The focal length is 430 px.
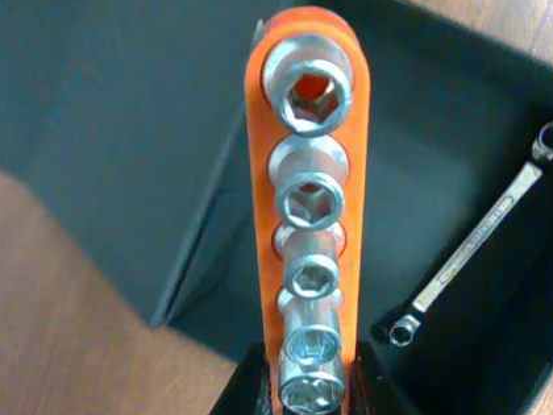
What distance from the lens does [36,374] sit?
0.359m

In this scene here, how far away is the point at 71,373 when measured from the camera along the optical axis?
35.0 centimetres

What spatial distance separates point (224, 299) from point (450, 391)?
0.163m

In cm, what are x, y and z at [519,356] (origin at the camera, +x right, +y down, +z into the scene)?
(12.6, 7.7, 21.0)

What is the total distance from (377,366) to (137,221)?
188 millimetres

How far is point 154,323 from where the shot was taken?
22.7 centimetres

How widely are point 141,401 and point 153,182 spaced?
0.199 meters

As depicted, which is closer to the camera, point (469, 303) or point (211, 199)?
point (211, 199)

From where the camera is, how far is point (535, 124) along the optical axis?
0.784 feet

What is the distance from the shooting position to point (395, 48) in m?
0.253

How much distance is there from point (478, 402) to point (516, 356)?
35 mm

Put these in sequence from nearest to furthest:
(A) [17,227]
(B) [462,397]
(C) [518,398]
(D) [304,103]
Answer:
(D) [304,103]
(C) [518,398]
(B) [462,397]
(A) [17,227]

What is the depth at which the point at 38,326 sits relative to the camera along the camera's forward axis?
13.82 inches

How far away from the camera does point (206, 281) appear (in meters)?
0.274

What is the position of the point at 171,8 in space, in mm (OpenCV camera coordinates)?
(-56, -107, 236)

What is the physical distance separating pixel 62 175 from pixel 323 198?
27.1 cm

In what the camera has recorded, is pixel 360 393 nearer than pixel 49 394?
Yes

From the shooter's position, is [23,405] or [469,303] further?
[23,405]

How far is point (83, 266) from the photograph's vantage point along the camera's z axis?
1.092ft

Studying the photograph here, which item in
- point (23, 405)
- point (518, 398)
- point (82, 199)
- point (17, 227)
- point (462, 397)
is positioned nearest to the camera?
point (518, 398)

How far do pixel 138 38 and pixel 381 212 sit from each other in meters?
0.176

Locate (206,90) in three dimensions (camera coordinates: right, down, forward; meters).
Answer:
(-0.033, -0.057, 0.211)

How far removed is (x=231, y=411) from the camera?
6.4cm
